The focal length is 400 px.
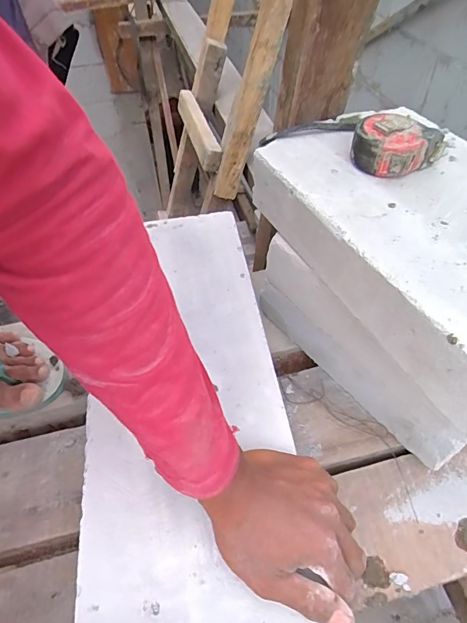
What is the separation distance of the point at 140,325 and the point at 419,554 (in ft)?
1.178

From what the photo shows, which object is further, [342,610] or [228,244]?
[228,244]

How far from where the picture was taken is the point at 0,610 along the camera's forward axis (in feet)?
1.220

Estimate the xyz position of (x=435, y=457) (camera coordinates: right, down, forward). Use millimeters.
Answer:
(207, 150, 414)

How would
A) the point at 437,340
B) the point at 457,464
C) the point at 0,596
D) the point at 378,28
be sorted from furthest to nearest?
the point at 378,28 > the point at 457,464 > the point at 0,596 > the point at 437,340

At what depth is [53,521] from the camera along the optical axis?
1.373ft

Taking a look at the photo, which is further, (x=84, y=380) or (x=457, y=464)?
(x=457, y=464)

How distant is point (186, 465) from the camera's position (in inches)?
11.32

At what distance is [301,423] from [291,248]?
7.95 inches

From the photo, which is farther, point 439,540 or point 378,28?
point 378,28

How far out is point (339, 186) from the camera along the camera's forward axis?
38.1 cm

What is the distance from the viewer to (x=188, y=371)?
281 mm

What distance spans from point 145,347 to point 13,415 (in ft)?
1.111

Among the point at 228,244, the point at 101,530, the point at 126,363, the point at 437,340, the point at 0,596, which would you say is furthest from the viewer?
the point at 228,244

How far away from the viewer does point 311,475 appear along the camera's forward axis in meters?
0.337

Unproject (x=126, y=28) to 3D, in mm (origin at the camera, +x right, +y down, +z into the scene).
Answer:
(-484, -1275, 1822)

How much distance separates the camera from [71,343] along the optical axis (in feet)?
0.808

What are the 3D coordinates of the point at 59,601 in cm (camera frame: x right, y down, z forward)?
(-16.2, 27.0, 37.6)

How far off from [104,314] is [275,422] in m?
0.228

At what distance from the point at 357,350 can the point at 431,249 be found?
0.414 ft

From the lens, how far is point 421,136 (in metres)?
0.367

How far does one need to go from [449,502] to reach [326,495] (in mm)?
181

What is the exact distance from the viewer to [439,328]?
282mm
